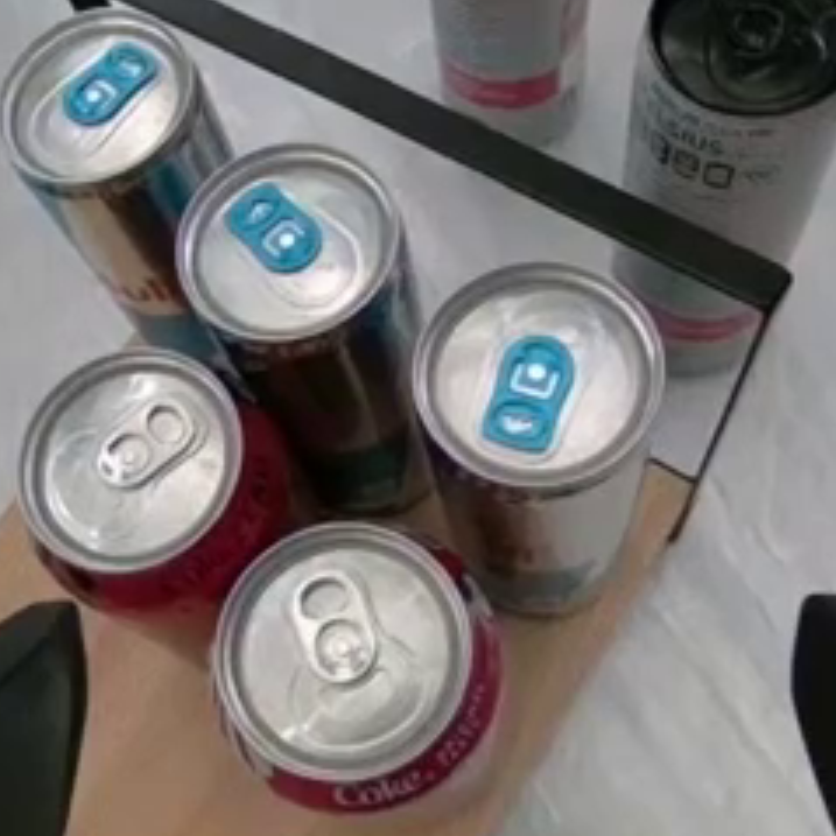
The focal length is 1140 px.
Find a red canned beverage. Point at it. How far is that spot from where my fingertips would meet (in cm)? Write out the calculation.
Where the fingertips would meet: at (445, 676), depth ≈ 10.9 cm
Red canned beverage: at (152, 463), depth ≈ 25.8 cm
Ahead = object depth - fingertip depth = 25.8 - 10.9 = 14.9 cm
Right of the fingertips ≈ -5.2 cm
Down from the fingertips ≈ -2.3 cm
Total distance = √(ahead² + right² + down²) = √(14.9² + (-5.2)² + (-2.3)²) = 15.9 cm
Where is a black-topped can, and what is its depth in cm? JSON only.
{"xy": [760, 15], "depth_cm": 28.6}
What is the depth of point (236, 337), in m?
0.254
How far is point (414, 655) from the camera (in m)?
0.235
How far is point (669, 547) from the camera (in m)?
0.399
